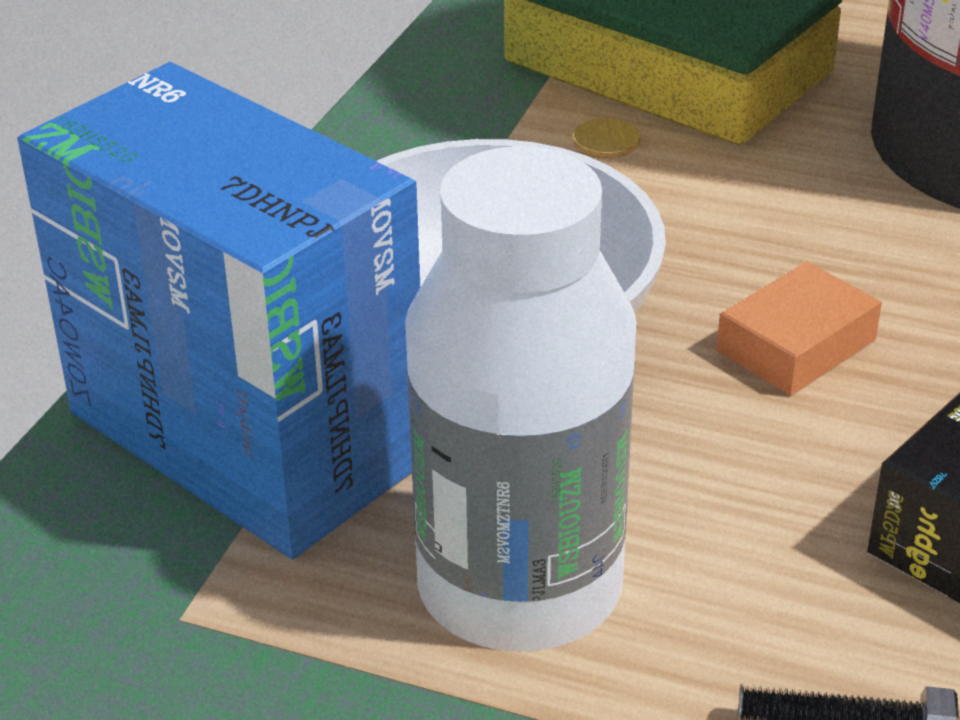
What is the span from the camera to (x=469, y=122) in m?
0.554

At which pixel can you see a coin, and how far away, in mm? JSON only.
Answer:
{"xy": [606, 137], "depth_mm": 542}

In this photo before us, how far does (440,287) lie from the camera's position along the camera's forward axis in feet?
1.137

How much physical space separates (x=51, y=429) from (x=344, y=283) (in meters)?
0.105

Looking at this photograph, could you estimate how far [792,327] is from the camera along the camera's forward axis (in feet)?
1.477

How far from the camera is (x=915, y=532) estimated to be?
0.392 meters

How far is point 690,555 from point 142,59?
2134 millimetres

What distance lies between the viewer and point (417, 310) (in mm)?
354

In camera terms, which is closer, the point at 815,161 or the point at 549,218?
the point at 549,218

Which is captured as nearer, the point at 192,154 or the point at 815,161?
the point at 192,154

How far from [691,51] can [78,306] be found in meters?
0.206

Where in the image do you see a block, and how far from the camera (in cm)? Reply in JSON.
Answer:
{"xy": [798, 327], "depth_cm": 45.0}

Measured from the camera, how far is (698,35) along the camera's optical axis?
532mm

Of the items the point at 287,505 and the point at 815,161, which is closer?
the point at 287,505

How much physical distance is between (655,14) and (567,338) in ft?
0.744

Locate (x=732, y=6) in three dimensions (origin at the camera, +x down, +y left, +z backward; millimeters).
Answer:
(-105, -75, -545)

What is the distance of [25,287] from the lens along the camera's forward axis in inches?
79.96

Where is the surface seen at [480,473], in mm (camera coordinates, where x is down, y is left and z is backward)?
(22, 0, -355)

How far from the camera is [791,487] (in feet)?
1.390
